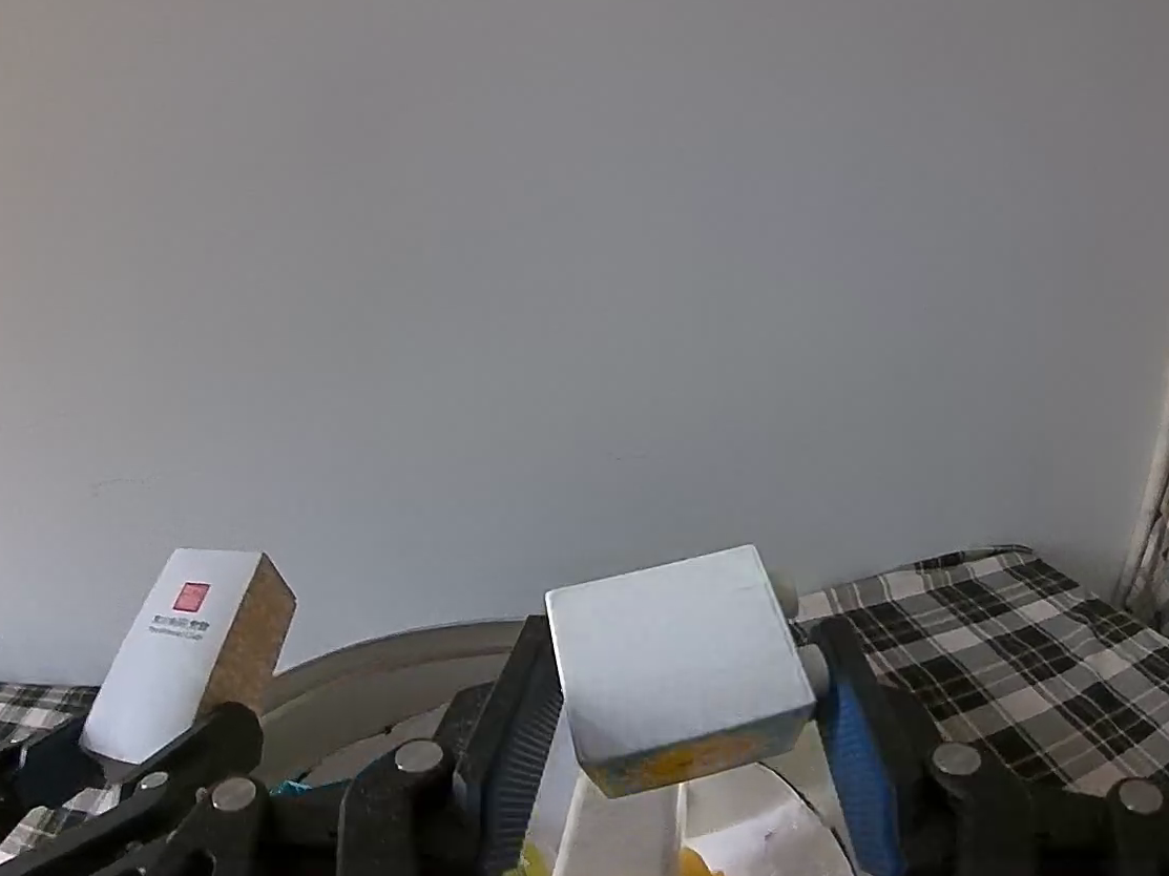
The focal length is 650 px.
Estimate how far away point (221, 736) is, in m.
0.115
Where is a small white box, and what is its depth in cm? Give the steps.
Pixel: (684, 679)
Edges: (564, 698), (794, 645)
Apparent span = sqrt((794 - 564)^2 + (698 - 645)^2) = 236 px
Real span: about 3.6 cm
Distance from the camera = focal length * real span / apparent span = 650 * 3.6 / 236 = 9.9 cm
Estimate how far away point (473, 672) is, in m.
0.283
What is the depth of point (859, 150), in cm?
33.0
